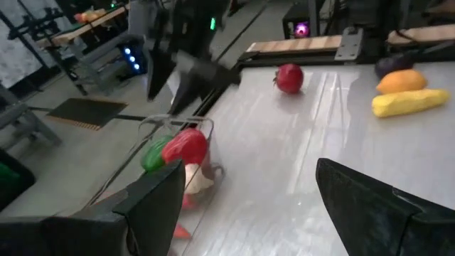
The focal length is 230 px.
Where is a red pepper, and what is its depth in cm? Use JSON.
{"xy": [187, 148], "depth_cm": 37.6}
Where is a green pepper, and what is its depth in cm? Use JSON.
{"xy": [152, 162], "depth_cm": 41.2}
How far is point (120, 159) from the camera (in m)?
2.142
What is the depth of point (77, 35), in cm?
283.9
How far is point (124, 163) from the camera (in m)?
2.059
